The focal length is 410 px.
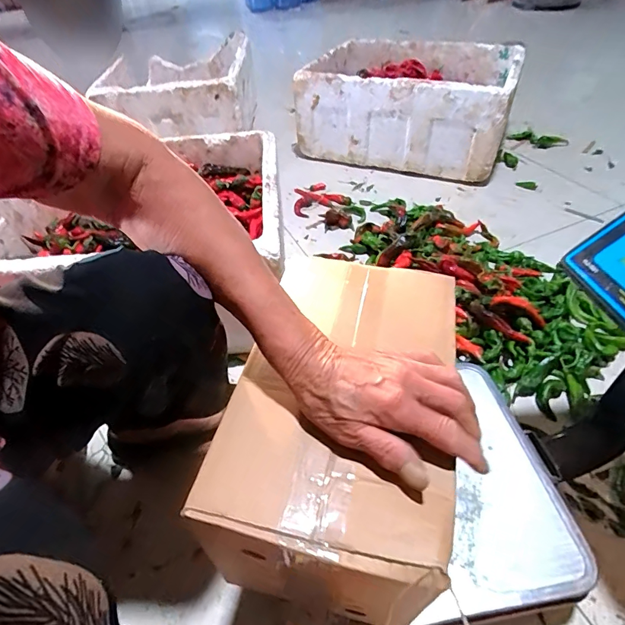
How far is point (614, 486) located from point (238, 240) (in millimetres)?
627

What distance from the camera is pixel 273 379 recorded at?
0.351 metres

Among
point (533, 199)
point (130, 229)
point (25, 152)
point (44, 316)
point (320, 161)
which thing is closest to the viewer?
point (25, 152)

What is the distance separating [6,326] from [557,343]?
2.645 ft

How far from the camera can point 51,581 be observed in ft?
0.501

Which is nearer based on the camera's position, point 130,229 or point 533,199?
point 130,229

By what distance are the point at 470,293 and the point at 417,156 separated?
0.540 metres

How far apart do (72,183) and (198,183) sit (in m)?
0.091

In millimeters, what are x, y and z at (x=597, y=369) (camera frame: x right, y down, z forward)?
(496, 99, 725)

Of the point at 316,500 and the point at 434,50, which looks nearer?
the point at 316,500

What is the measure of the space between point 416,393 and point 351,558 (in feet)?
0.386

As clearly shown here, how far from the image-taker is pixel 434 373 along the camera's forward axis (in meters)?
0.323

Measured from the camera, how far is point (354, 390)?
0.971 feet

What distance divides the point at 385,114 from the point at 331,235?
0.366m

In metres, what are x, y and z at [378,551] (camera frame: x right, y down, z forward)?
(0.042, 0.151, 0.261)

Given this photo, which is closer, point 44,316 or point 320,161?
point 44,316

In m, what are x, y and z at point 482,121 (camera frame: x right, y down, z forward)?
(0.425, -0.478, 1.033)

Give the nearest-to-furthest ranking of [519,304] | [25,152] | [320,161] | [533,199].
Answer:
[25,152] < [519,304] < [533,199] < [320,161]

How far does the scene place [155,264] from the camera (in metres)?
0.293

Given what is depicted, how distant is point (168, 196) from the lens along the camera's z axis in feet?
1.029

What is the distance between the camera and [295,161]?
1.302 metres

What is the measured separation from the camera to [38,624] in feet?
0.467

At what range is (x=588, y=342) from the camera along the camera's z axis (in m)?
0.761
